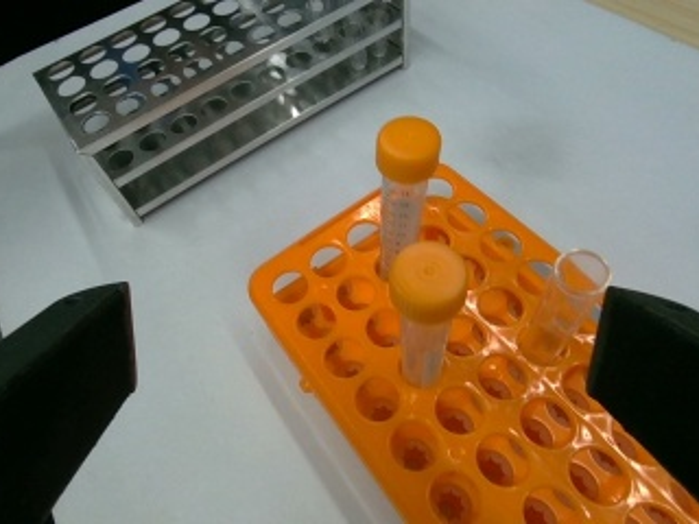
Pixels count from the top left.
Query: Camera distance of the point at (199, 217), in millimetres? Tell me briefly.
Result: Roughly 317 millimetres from the viewpoint.
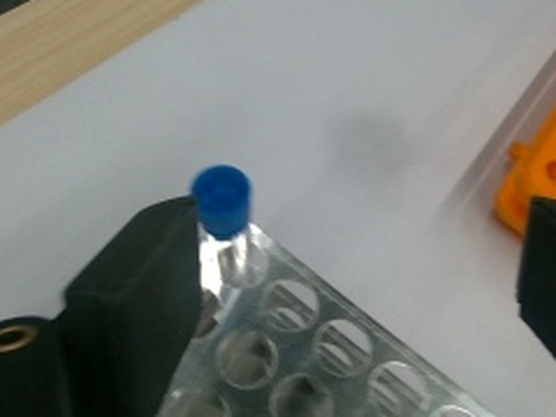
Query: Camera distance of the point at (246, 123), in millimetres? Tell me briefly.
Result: Roughly 307 millimetres from the viewpoint.
